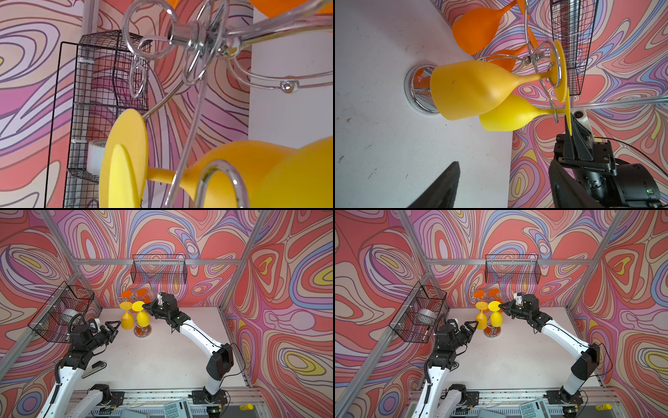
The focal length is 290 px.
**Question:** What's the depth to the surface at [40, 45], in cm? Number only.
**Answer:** 58.9

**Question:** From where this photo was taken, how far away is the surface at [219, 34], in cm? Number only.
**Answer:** 17.0

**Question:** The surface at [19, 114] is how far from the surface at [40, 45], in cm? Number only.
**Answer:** 14.1

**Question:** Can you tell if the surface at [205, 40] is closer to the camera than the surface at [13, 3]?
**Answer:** Yes.

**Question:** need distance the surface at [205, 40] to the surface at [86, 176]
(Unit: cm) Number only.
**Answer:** 46.4

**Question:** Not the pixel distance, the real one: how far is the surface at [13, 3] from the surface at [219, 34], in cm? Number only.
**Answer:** 55.7

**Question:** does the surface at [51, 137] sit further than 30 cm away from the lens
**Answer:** Yes.

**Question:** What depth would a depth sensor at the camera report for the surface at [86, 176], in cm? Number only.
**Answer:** 56.5

